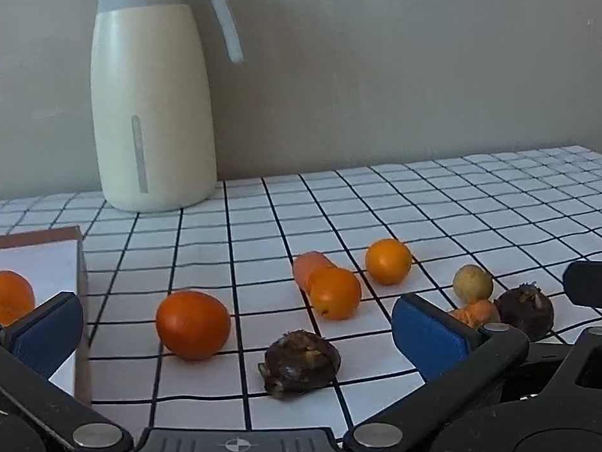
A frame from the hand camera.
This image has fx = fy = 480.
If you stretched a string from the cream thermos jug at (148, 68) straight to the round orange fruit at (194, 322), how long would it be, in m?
approx. 0.301 meters
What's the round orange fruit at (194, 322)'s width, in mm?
approx. 42 millimeters
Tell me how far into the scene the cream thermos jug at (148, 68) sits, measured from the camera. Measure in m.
approx. 0.474 meters
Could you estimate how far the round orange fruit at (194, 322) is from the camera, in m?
approx. 0.253 meters
